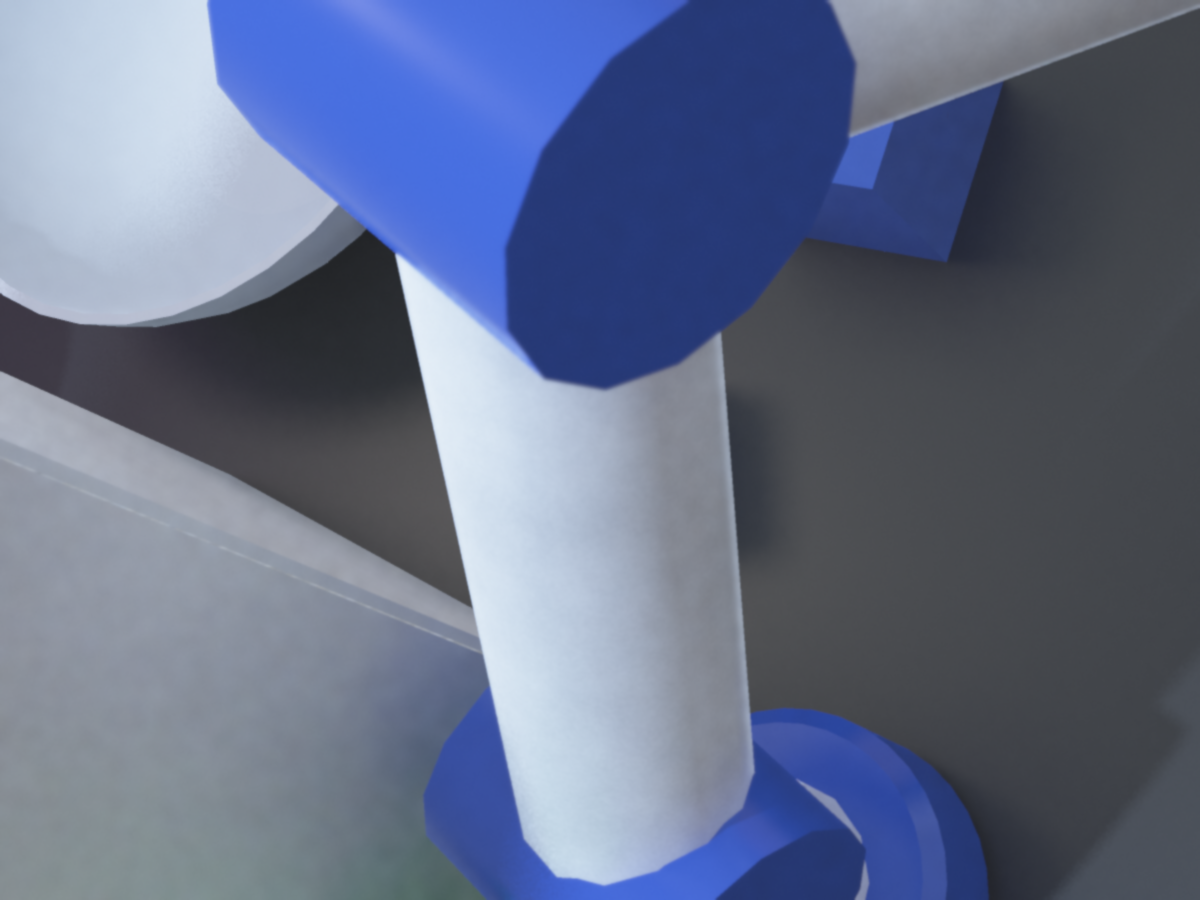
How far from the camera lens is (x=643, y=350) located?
1.080 ft

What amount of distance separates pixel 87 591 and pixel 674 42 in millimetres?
178

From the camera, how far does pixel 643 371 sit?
0.332 m

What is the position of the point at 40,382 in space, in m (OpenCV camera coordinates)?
(-0.169, -0.020, 0.736)

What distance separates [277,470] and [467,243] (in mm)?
388

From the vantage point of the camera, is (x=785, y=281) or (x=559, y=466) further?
(x=785, y=281)

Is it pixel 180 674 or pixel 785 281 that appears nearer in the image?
pixel 180 674

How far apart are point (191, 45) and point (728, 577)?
15.26 inches

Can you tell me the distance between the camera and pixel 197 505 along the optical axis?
486 millimetres

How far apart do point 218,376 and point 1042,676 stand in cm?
26.6

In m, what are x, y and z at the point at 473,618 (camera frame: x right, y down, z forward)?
(-0.031, 0.041, 0.595)

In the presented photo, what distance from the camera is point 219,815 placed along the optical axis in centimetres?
47.7

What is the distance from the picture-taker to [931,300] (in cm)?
60.2

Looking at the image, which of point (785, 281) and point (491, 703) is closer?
point (491, 703)

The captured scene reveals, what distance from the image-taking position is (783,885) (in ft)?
1.518

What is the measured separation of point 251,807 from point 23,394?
0.428 ft

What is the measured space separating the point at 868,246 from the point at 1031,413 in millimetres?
64

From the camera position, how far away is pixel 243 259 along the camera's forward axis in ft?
2.294

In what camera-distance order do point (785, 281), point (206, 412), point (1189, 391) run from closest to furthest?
point (1189, 391)
point (785, 281)
point (206, 412)

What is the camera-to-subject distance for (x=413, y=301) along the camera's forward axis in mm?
351

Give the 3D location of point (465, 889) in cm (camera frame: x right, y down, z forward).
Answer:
(-3.1, 10.1, 55.8)

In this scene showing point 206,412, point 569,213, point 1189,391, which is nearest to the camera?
point 569,213

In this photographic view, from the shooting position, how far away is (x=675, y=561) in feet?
1.267
